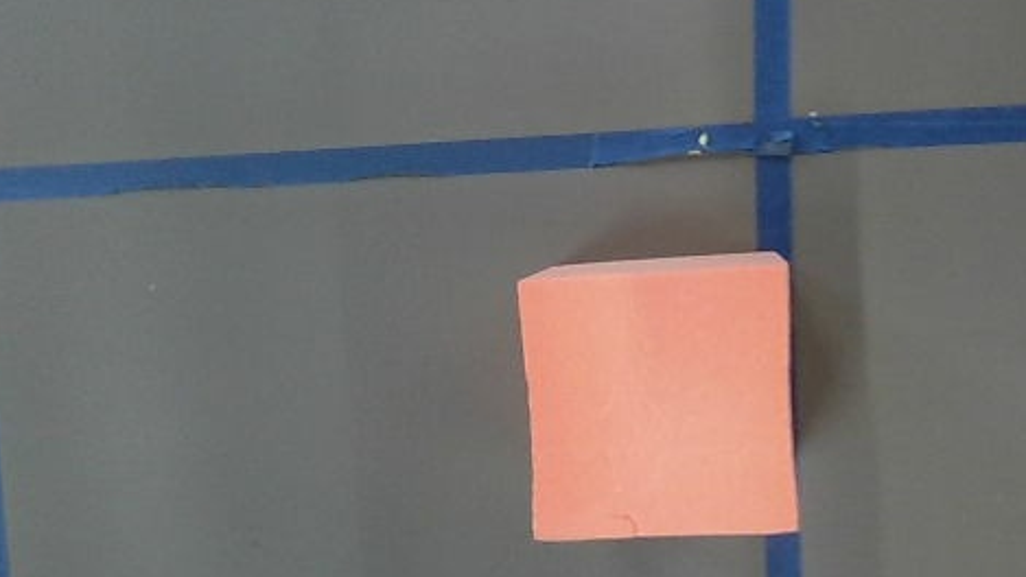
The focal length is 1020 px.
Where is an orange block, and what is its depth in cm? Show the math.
Position in the image: (655, 355)
Opposite edges: (530, 402), (788, 391)
Size in the image = √((788 - 530)² + (402 - 391)²) = 258 px
Real size ≈ 5.7 cm
Depth = focal length × real size / size in the image = 1020 × 5.7 / 258 = 22.5 cm
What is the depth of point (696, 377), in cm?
22.4
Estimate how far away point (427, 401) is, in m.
0.294
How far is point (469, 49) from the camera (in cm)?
28.7
